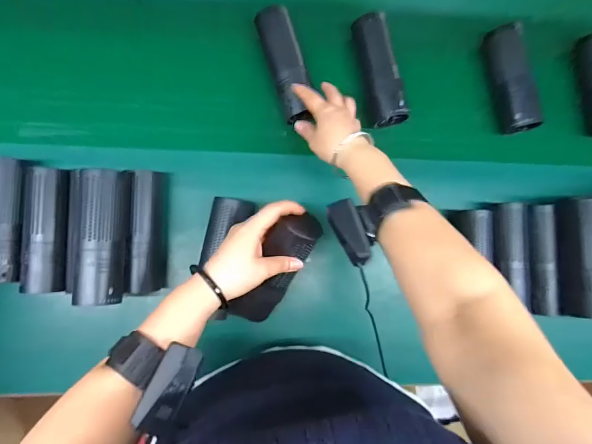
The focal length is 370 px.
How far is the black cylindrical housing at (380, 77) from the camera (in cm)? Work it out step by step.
Opposite edges: (365, 14), (390, 126)
True span ~ 17.6 cm
Apparent span = sqrt((390 - 365)**2 + (126 - 14)**2) = 115 px
Distance = focal length * true span / apparent span = 370 * 17.6 / 115 = 56.6 cm
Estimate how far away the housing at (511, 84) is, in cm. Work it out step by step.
Opposite edges: (498, 26), (523, 131)
True span ~ 16.8 cm
Apparent span = sqrt((523 - 498)**2 + (131 - 26)**2) = 108 px
Distance = focal length * true span / apparent span = 370 * 16.8 / 108 = 57.6 cm
